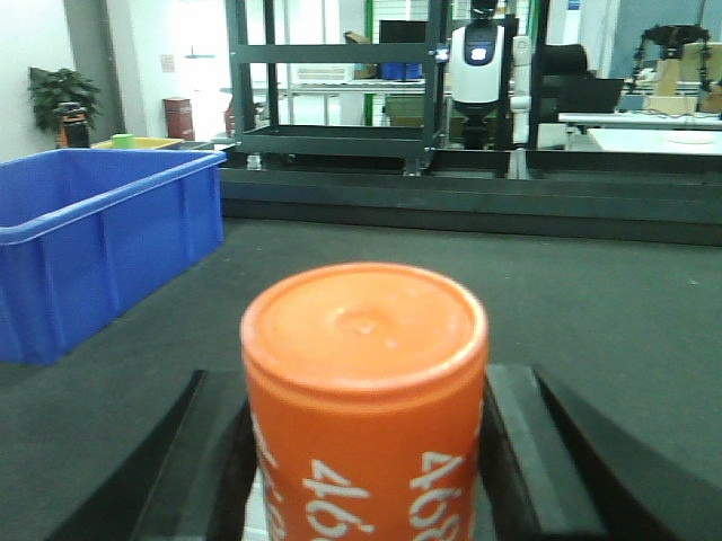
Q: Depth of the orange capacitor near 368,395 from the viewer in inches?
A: 3.3 inches
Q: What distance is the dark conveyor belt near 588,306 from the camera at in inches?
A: 30.5 inches
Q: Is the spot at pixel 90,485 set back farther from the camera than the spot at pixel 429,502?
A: yep
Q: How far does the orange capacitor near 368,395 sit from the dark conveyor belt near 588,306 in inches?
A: 30.0 inches
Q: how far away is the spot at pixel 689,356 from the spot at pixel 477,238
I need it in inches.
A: 17.6 inches
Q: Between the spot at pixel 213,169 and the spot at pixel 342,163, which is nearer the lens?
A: the spot at pixel 213,169
